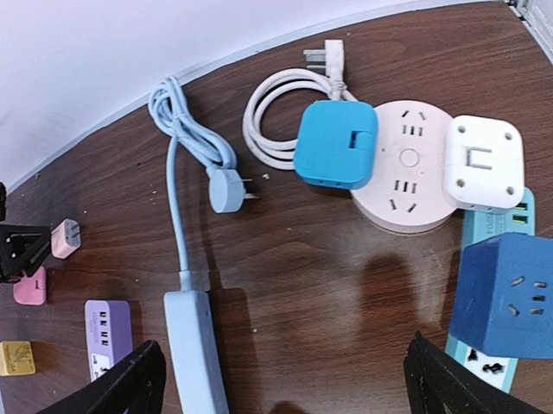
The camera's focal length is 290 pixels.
Operator: If the arm swaps the places of the blue plug seen at <339, 129> and the white plug seen at <485, 157>, which way does the white plug seen at <485, 157> travel in the image, left or right?
a: left
b: right
Robot: a
Operator: Sweeping the round white socket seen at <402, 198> farther from the white plug seen at <485, 157>: fingers go on which side of the round white socket, left or right, in the camera view?
a: left
b: right
Robot: b
Operator: Suppose you trimmed away the left half of the picture. Would most of the round white socket remain?
a: yes
b: no
Robot: a
